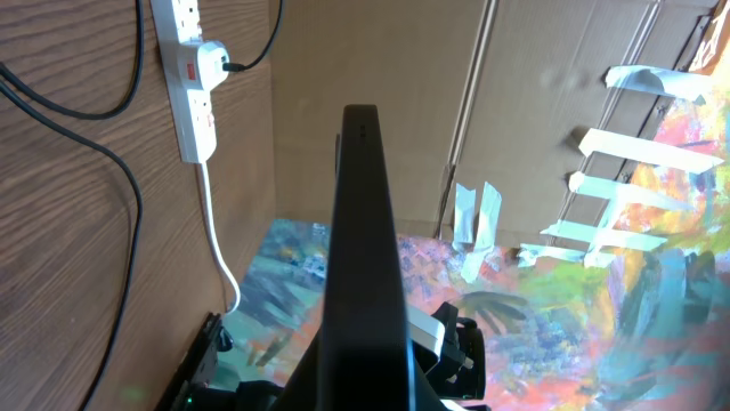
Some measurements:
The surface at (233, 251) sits 70.9cm from the camera.
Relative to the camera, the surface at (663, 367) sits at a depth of 114.3cm.
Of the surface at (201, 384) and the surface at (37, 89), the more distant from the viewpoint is the surface at (201, 384).
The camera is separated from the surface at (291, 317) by 119.7cm.
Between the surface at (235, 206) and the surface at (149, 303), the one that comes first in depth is the surface at (149, 303).
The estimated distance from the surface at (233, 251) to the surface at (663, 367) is 132.7cm.
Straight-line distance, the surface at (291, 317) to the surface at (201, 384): 65.8cm.
